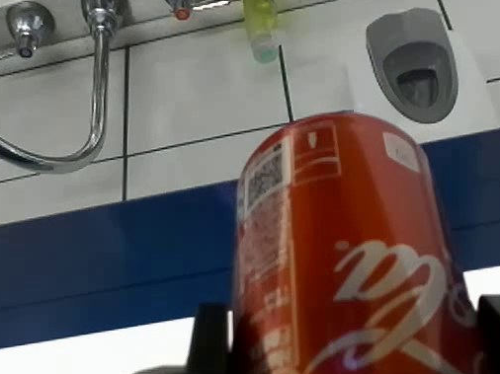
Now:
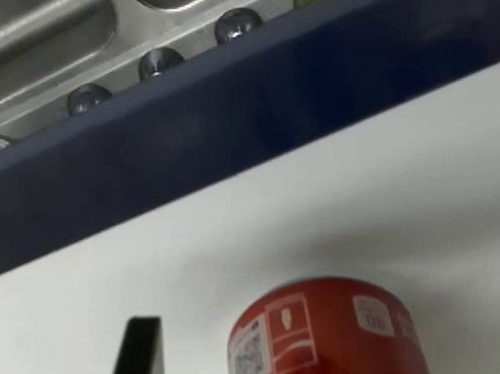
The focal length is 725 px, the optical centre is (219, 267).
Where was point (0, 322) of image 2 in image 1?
[38, 368]
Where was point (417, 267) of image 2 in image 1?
hidden
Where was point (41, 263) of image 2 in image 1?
[75, 346]
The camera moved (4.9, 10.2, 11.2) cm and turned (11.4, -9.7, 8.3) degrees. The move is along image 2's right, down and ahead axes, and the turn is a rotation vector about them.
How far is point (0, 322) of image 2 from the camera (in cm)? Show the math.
Same point in image 1: (38, 368)
Lens distortion: small
Corrected for the turn = (38, 368) rotated by (-11.4, 9.7, -8.3) degrees = (186, 534)
Disparity in y = 534 − 322 = 212 px
Pixels from centre = 534 − 267 = 267 px
Depth = (focal length × move down − pixels from centre × move ahead) ÷ disparity = (725 × 10.2 − 267 × 11.2) ÷ 212 = (7395 − 2990.4) ÷ 212 = 4404.6 ÷ 212 = 20.8 cm
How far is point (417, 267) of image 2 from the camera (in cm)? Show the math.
Same point in image 1: hidden, so can't triangulate
Estimated depth ≈ 20.1 cm
